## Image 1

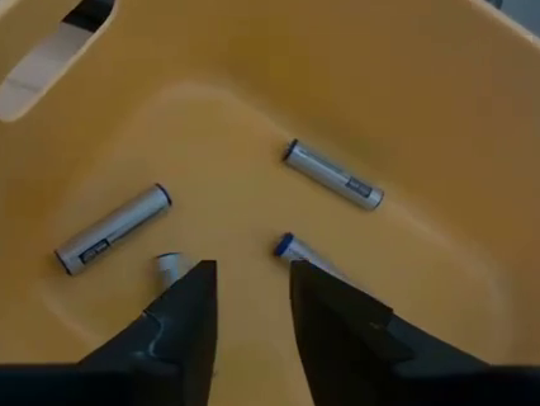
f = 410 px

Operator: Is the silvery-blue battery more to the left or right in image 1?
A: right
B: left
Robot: B
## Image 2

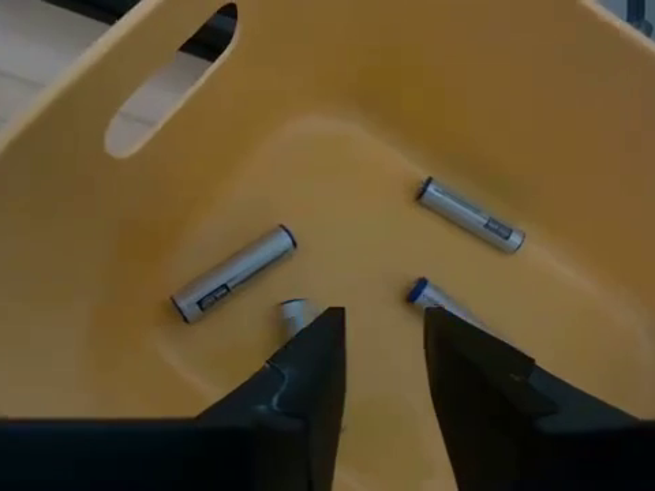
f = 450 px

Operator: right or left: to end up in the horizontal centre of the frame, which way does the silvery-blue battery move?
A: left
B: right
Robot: B
